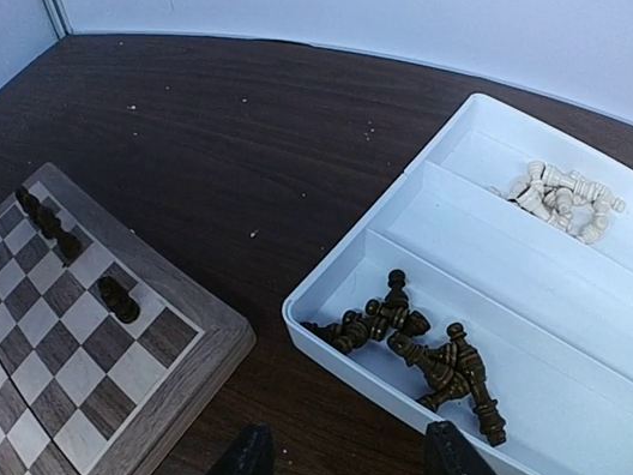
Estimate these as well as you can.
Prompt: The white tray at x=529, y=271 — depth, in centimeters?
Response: About 26.8 cm.

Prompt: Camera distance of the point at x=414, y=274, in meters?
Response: 0.260 m or so.

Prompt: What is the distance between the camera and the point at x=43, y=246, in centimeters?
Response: About 28.4 cm.

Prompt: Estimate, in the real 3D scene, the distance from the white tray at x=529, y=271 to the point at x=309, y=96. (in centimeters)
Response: About 27.8 cm, straight-line.

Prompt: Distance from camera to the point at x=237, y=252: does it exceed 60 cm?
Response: no

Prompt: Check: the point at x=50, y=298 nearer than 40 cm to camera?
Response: yes

